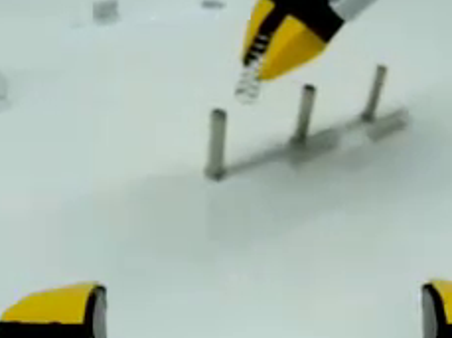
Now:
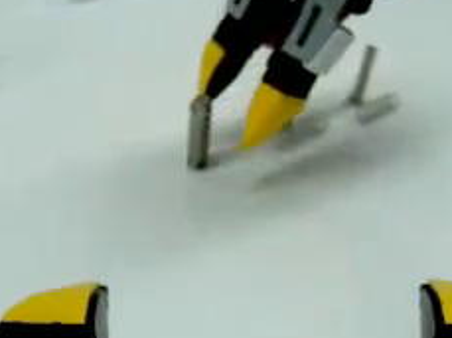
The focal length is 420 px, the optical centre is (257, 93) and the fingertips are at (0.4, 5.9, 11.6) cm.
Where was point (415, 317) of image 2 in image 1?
[417, 318]
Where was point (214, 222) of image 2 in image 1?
[227, 231]
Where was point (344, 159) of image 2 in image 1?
[356, 170]
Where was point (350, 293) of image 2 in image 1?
[356, 297]
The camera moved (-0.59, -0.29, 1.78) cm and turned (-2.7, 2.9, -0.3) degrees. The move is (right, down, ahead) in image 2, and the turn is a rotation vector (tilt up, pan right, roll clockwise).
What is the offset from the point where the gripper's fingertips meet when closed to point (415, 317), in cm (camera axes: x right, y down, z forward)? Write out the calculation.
In image 1: (417, 318)
Lens distortion: too large to triangulate
Depth ≈ 21.3 cm
Right of the camera ≈ 9.5 cm
Down from the camera ≈ 13.4 cm
From the fingertips = (right, down, depth) − fingertips = (9.5, 13.4, 21.3) − (0.4, 5.9, 11.6) = (9.1, 7.5, 9.7) cm
Between the fingers? no
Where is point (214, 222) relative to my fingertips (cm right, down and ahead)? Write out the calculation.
In image 1: (227, 231)
Lens distortion: too large to triangulate
Depth ≈ 25.7 cm
Right of the camera ≈ -2.8 cm
Down from the camera ≈ 8.2 cm
From the fingertips = (right, down, depth) − fingertips = (-2.8, 8.2, 25.7) − (0.4, 5.9, 11.6) = (-3.2, 2.3, 14.1) cm
Between the fingers? no
